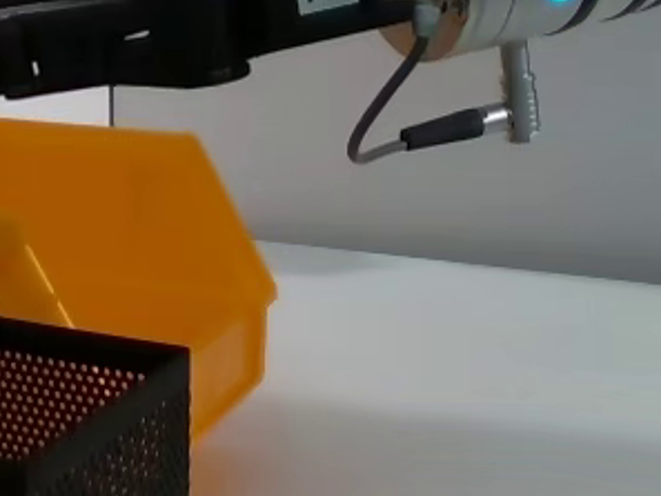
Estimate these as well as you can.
[request] Looking at this photo, what's the depth of point (163, 118)? (Unit: m)
[reply] roughly 0.864 metres
[request] Taking depth into account, what's the distance between point (277, 330) and point (163, 118)? (Unit: m)
[reply] roughly 0.235 metres
[request] Please verify whether the lens is less than 1.4 metres from point (452, 96).
[reply] yes
